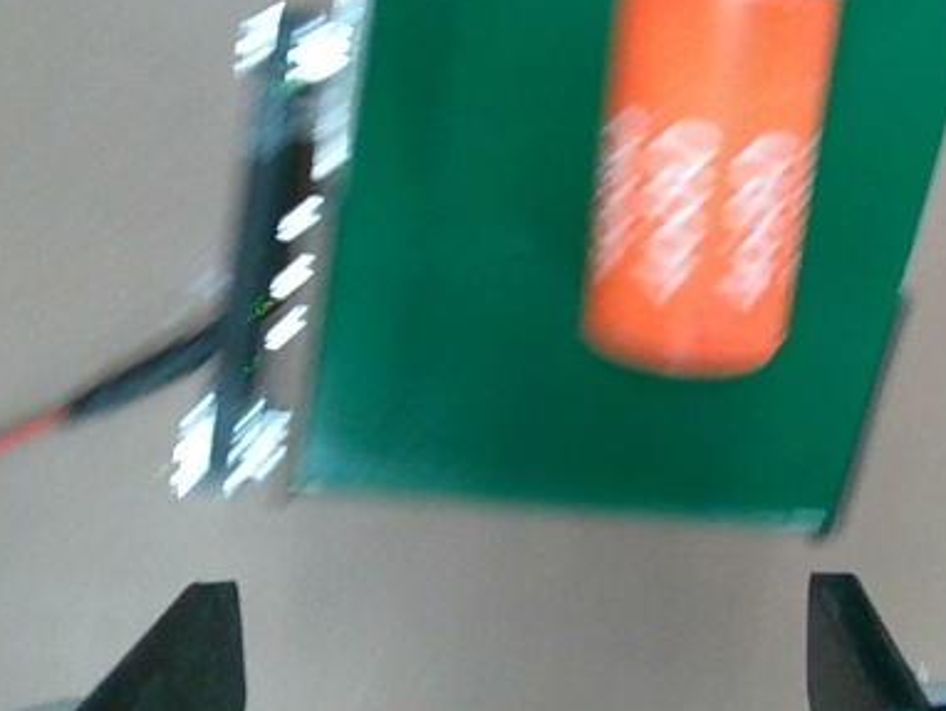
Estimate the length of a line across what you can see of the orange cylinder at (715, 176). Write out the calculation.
Actual size ≈ 4.9 cm
Endpoints: (602, 162), (810, 188)
Apparent size = √((810 - 602)² + (188 - 162)²) = 210 px
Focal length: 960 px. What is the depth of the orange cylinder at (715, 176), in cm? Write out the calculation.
Depth = focal length · actual size / apparent size = 960 · 4.9 / 210 = 22.4 cm
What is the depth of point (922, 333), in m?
0.346
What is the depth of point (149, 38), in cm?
27.3
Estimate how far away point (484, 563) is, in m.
0.339
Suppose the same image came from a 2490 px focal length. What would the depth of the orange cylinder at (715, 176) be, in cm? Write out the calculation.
Depth = focal length · actual size / apparent size = 2490 · 4.9 / 210 = 58.1 cm
